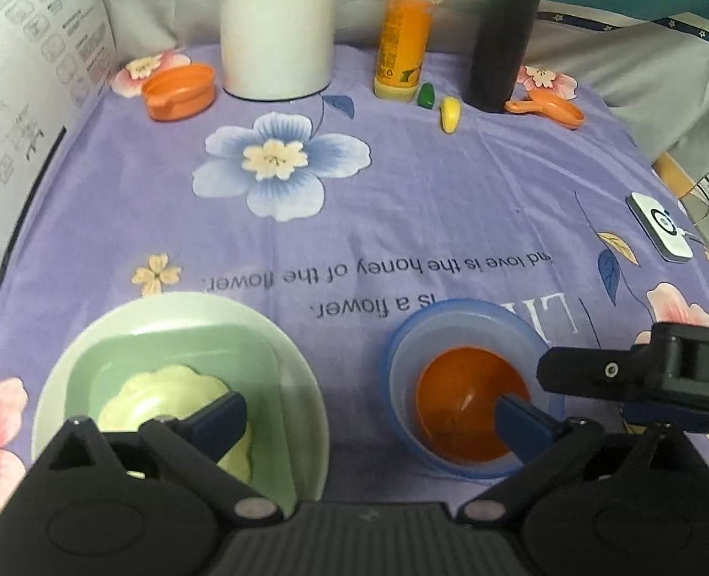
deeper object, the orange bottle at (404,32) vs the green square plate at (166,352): The orange bottle
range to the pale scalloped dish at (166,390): 20.1 cm
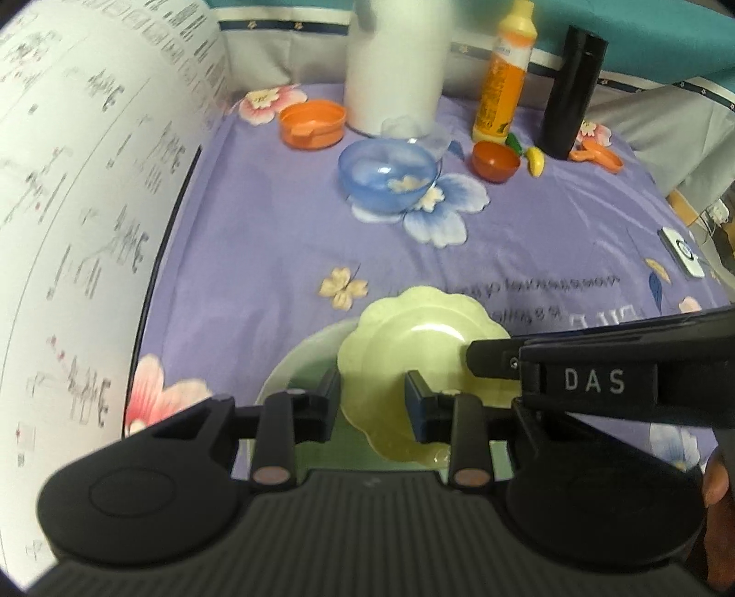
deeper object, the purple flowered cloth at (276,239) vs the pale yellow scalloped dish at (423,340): The purple flowered cloth
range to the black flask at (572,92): 38.2 cm
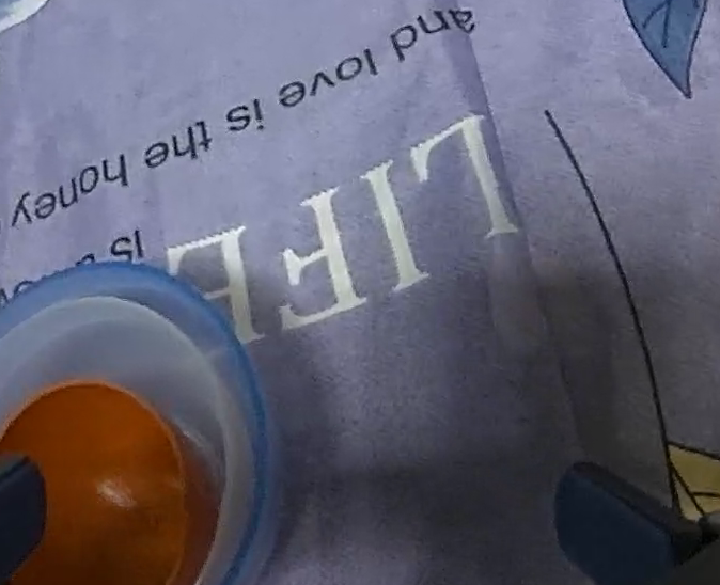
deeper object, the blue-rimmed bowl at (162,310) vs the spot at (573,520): The blue-rimmed bowl at (162,310)
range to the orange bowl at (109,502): 15.8 cm
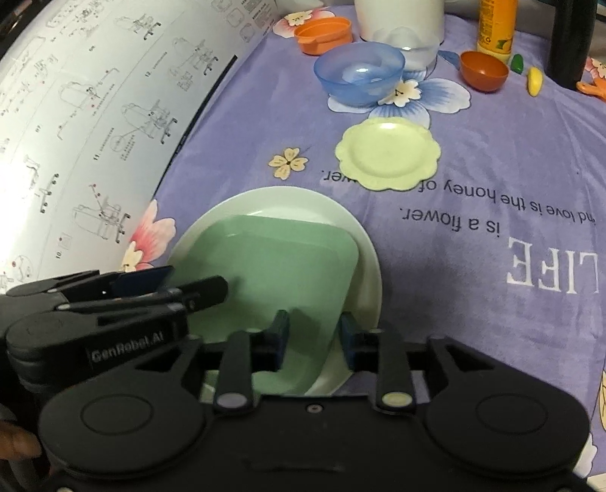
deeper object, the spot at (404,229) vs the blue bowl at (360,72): The blue bowl at (360,72)
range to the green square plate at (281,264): 18.6 cm
